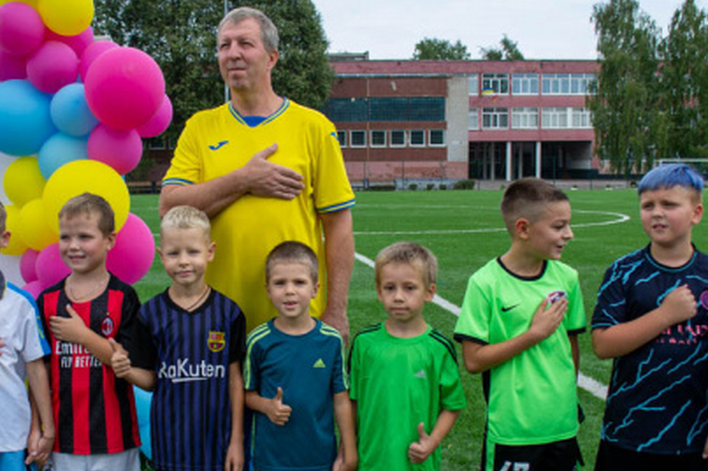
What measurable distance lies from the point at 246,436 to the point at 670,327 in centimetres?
155

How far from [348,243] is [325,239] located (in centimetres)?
10

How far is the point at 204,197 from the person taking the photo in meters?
2.95

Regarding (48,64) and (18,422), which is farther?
(48,64)

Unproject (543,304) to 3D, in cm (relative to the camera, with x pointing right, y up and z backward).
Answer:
(64, -24, -281)

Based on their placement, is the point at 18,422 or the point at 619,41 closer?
the point at 18,422

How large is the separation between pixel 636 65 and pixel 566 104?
13.8 meters

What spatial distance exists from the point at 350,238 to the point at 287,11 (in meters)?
43.6

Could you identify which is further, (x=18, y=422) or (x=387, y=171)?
(x=387, y=171)

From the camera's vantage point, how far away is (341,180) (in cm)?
317

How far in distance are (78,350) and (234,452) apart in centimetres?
70

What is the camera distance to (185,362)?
2.82 m

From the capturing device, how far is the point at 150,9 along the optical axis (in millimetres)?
40830

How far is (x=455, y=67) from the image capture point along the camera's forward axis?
2654 inches

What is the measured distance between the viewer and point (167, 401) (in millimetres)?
2814

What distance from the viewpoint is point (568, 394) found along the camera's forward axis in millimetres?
2869

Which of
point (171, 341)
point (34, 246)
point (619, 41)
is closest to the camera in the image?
point (171, 341)

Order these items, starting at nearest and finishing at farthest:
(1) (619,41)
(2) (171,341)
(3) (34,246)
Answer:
(2) (171,341)
(3) (34,246)
(1) (619,41)

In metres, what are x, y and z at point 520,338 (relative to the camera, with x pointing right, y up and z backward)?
(0.56, -0.35, -2.76)

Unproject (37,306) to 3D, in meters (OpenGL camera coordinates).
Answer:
(-1.30, -0.29, -3.10)

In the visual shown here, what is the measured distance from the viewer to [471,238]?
1620 centimetres

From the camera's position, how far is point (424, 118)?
63.9m

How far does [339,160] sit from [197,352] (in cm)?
97
